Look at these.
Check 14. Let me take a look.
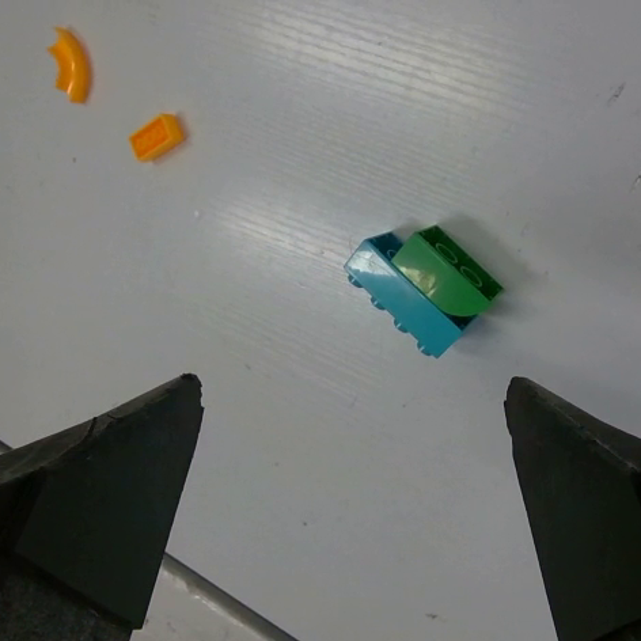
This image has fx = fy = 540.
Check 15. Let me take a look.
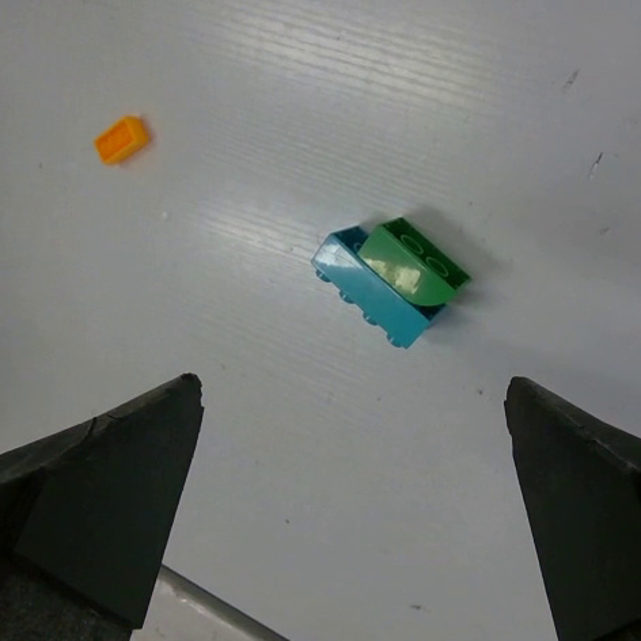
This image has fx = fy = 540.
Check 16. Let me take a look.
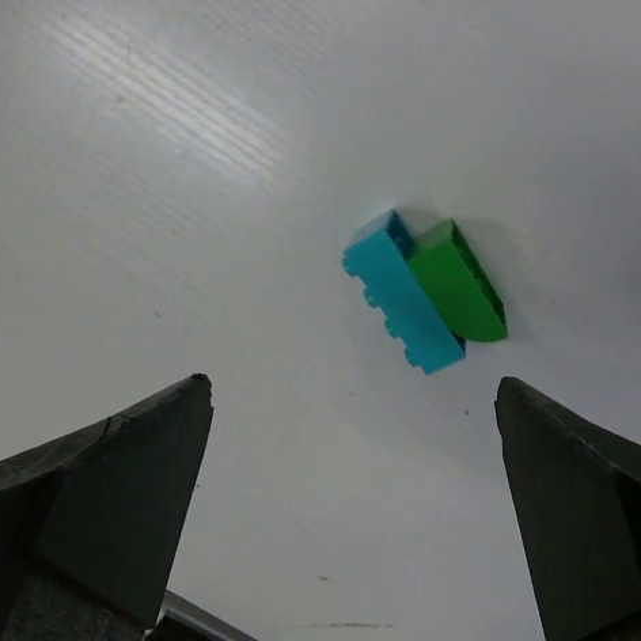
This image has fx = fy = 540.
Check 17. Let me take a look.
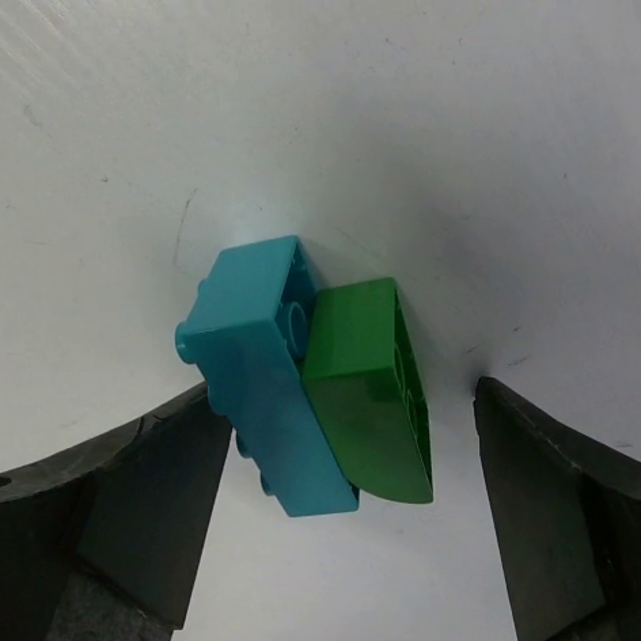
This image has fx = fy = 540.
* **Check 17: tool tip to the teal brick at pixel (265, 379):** 4.4 centimeters
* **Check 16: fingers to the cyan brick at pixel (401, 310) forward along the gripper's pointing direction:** 6.0 centimeters
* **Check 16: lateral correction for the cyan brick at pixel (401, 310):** 1.7 centimeters right
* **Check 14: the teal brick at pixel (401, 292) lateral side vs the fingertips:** right
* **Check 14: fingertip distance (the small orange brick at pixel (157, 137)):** 23.9 centimeters
